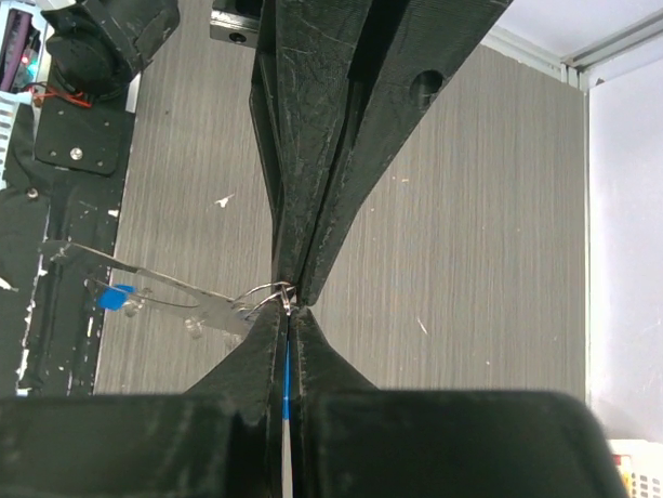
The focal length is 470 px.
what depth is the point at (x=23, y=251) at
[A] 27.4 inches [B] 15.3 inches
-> B
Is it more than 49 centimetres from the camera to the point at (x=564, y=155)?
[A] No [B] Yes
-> B
